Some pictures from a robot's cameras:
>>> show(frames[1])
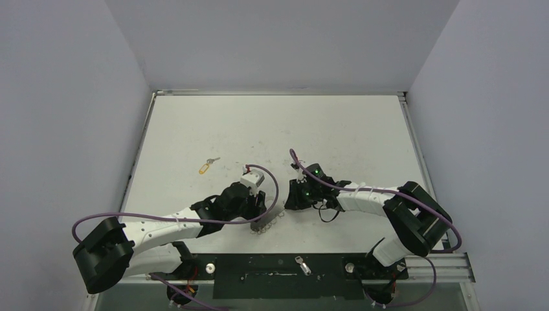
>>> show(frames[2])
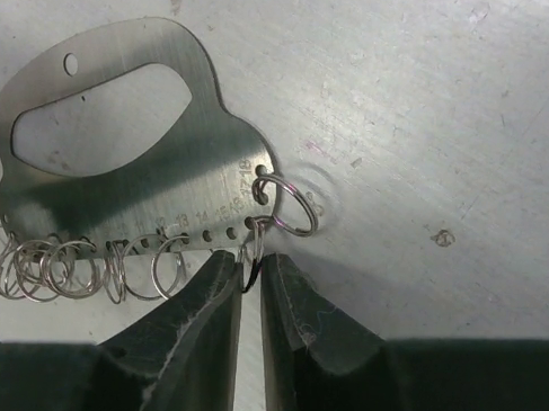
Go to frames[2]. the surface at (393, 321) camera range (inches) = 5.6
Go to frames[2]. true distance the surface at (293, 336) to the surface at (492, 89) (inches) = 3.0
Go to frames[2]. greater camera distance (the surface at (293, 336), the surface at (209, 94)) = surface at (209, 94)
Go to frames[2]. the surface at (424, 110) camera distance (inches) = 4.9
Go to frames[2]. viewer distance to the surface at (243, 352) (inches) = 6.9
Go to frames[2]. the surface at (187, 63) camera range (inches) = 6.1
